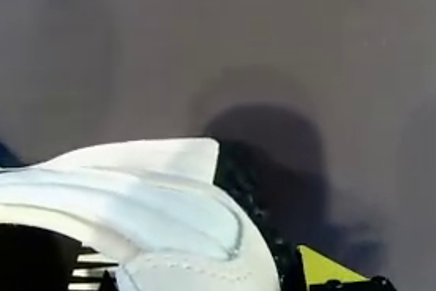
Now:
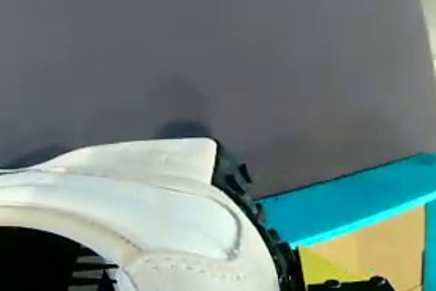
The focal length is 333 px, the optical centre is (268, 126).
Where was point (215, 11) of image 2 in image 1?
out of view
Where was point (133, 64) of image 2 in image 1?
out of view
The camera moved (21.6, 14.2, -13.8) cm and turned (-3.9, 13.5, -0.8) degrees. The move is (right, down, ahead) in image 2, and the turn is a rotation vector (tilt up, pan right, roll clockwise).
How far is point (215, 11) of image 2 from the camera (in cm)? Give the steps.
Match in image 1: out of view, so can't triangulate
Depth by eye ~ 35.7 cm
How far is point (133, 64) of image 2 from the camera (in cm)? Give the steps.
Match in image 1: out of view, so can't triangulate
Depth by eye ~ 33.5 cm
